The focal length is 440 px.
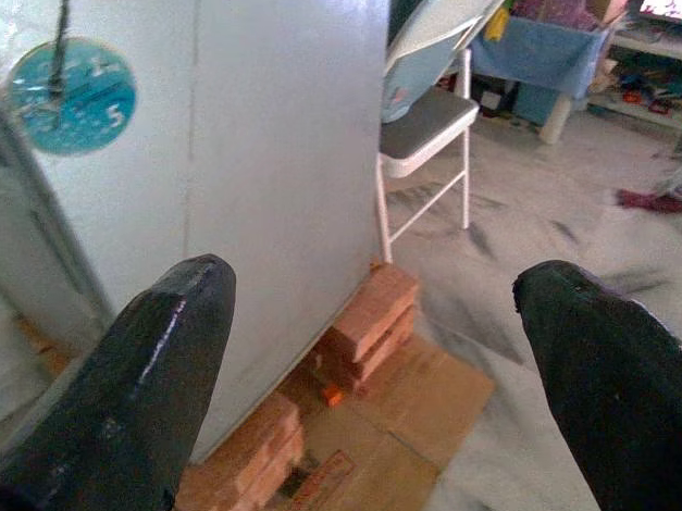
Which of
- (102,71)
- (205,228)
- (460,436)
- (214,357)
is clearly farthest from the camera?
(460,436)

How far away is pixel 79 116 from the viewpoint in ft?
0.944

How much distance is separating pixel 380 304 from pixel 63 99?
65.7cm

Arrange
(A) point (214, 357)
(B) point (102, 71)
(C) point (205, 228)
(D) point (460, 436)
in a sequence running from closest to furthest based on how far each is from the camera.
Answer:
(A) point (214, 357) → (B) point (102, 71) → (C) point (205, 228) → (D) point (460, 436)

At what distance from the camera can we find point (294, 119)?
473 millimetres

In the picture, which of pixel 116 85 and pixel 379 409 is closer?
pixel 116 85

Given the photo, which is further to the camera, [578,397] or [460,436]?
[460,436]

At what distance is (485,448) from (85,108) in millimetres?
851

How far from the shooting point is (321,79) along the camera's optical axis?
488mm

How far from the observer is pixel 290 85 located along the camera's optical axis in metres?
0.448

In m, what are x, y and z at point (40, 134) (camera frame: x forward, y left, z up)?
(0.274, 0.186, 0.075)

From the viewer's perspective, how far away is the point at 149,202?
0.361 m

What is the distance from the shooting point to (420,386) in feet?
3.030

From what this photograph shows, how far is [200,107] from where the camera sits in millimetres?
364

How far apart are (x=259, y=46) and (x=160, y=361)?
38.4cm

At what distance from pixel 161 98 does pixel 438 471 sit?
0.775 meters

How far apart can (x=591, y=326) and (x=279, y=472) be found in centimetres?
76.6

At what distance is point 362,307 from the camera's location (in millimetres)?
844

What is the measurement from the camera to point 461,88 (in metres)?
1.065

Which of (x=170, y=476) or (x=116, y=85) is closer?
(x=170, y=476)

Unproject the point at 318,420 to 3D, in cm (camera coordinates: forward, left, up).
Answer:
(87.1, 4.4, -32.4)

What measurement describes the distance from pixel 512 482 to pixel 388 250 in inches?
19.72

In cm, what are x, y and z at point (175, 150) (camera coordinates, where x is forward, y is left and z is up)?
(36.1, 13.5, 8.5)
